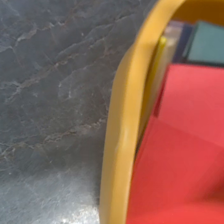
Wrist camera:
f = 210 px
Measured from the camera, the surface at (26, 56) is 12.7cm away.
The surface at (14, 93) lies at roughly 12.7cm from the camera.
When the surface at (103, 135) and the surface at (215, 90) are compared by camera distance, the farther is the surface at (103, 135).
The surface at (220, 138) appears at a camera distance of 8.9cm.
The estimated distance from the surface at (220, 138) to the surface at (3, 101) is 11.6cm.
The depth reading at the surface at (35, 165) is 13.4cm.
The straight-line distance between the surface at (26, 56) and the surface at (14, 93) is 2.2cm.
